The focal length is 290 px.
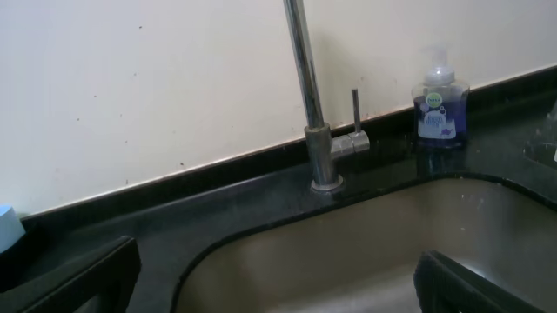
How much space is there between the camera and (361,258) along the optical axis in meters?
0.437

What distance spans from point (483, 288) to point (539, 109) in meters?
0.605

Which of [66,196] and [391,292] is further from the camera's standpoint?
[66,196]

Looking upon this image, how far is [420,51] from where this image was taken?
50.4 cm

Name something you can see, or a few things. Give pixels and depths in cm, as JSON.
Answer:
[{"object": "faucet", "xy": [310, 96], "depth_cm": 39.5}, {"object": "soap bottle", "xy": [443, 109], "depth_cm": 45.0}]

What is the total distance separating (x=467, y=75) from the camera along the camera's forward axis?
0.534 metres

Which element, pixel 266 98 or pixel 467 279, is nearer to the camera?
pixel 467 279

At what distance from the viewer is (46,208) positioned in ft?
1.664

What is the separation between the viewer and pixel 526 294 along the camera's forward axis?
1.089 feet

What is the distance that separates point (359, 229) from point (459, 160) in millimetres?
182

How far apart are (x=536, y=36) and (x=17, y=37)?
866mm

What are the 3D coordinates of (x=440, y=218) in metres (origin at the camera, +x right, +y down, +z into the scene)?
(0.244, 0.089, 0.422)

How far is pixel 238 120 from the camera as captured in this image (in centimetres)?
50.0

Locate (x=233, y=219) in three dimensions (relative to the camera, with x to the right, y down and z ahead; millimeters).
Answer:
(-65, 91, 431)

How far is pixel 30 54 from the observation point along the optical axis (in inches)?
16.52

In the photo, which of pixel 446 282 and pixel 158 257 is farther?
pixel 158 257

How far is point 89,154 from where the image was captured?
48.3cm

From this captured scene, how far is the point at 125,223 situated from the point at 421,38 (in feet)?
2.006
